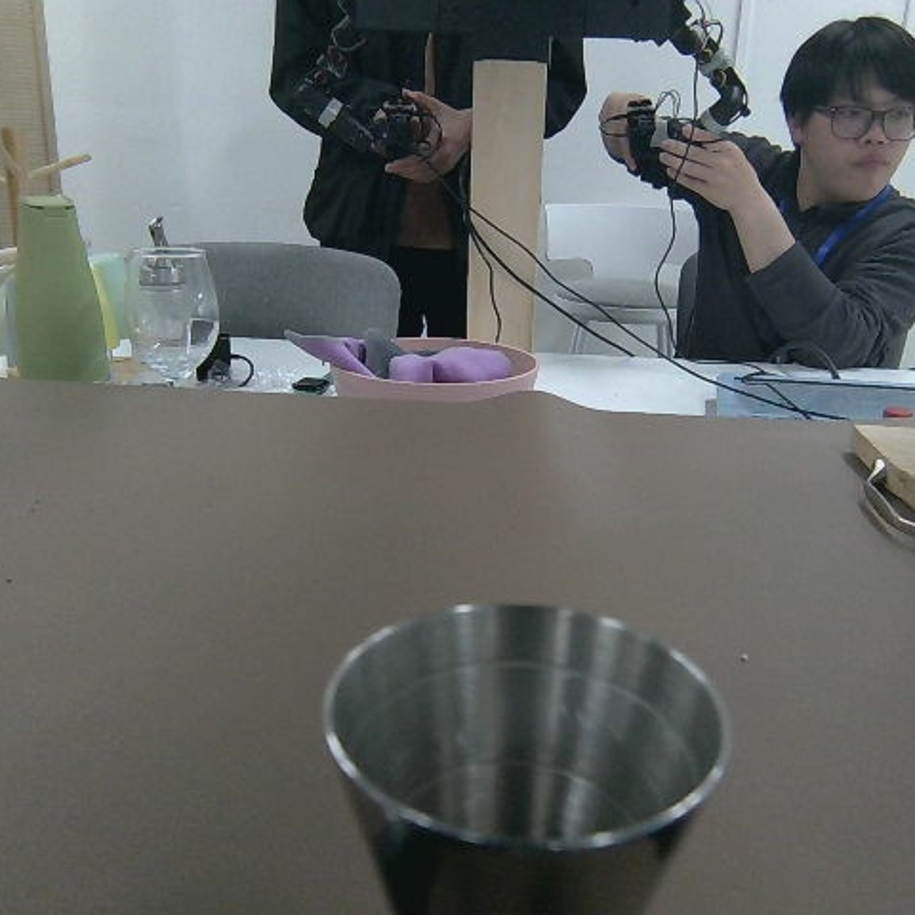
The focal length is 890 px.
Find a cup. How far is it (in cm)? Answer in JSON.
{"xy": [530, 753], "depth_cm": 12.6}
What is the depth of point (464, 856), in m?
0.09
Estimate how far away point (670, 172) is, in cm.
125.7
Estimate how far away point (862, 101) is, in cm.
126.9
